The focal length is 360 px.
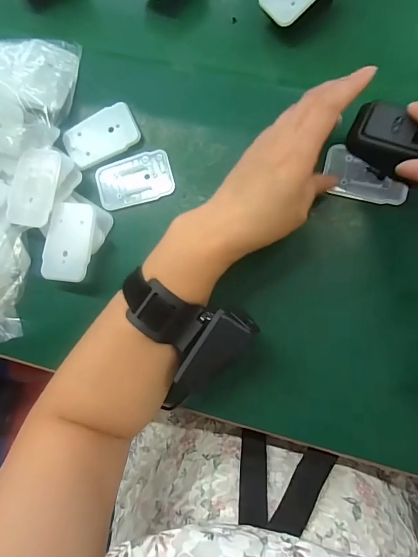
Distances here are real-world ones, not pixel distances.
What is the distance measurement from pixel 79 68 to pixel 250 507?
0.413 m

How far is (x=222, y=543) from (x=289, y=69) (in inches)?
14.49

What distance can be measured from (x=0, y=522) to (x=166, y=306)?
5.84 inches

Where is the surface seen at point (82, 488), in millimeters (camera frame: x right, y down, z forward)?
(-80, 132, 228)

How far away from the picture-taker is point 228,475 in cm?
32.4

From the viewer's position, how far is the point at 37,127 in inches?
12.40

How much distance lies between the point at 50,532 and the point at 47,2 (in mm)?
455

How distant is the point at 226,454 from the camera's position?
1.133 feet

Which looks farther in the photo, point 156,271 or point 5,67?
point 5,67

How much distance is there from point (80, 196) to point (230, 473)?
0.286 metres

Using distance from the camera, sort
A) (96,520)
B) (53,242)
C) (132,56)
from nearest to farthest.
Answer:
(96,520)
(53,242)
(132,56)

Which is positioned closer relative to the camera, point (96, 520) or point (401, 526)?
point (96, 520)

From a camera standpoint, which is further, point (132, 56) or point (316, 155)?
point (132, 56)

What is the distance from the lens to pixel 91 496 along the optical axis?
231 mm

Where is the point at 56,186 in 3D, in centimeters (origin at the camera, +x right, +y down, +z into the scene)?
(-13.4, -8.1, 31.7)

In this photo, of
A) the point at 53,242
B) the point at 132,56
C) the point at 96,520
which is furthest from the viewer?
the point at 132,56

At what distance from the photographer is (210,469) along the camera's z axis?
0.337 meters

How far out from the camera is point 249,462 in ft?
1.057

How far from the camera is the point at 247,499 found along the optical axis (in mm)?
296

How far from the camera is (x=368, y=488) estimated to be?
326 mm

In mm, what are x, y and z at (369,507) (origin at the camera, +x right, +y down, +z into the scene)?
(138, 197, 311)

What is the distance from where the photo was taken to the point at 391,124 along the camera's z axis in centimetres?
25.2

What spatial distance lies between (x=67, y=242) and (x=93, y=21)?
0.739 ft
